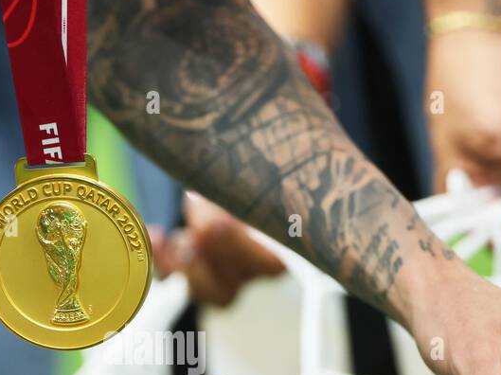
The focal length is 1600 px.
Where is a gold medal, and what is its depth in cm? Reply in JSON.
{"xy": [64, 257], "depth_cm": 71.2}
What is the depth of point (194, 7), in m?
0.77
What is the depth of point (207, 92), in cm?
76.5
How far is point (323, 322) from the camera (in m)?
1.00
